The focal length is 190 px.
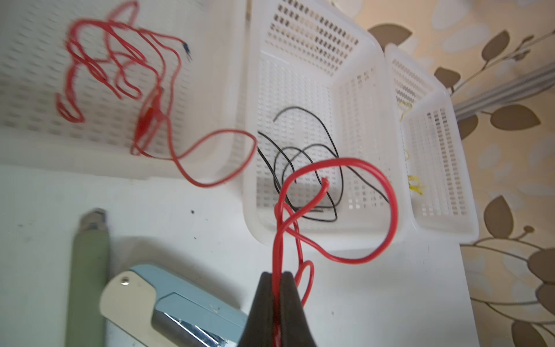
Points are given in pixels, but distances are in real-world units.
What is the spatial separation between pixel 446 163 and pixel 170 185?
579 mm

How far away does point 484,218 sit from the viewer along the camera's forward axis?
1.879ft

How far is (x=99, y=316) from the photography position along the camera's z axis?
183 millimetres

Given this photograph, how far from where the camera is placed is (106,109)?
22.9cm

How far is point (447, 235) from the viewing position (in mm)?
332

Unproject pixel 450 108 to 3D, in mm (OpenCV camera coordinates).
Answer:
(427, -150, 476)

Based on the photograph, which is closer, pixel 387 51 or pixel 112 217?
pixel 112 217

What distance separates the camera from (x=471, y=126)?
0.63 m

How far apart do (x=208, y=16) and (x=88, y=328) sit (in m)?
0.40

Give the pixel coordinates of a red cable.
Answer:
(390, 195)

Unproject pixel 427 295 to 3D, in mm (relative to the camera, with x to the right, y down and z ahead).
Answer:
(343, 260, 443)

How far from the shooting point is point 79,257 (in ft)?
0.61

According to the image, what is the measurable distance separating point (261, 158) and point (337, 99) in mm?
229

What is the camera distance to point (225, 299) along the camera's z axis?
0.817 ft

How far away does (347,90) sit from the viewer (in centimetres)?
40.6

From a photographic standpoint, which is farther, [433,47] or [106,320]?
[433,47]

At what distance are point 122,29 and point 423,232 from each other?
0.50 meters

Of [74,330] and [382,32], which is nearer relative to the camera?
[74,330]
